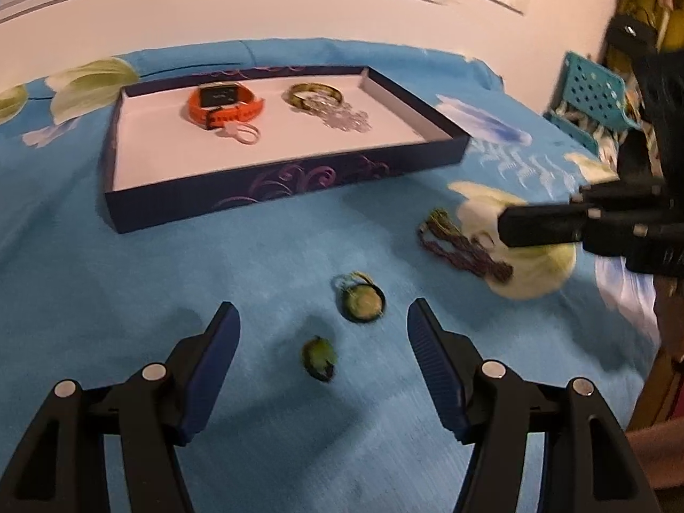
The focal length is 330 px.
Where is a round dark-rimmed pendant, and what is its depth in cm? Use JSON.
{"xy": [363, 300], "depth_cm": 16.2}
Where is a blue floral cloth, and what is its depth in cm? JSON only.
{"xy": [304, 473], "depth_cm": 10.1}
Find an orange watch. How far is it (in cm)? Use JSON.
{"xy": [212, 112], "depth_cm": 26.3}
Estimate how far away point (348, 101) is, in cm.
35.8
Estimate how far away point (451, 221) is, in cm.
22.8
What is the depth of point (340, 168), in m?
0.226
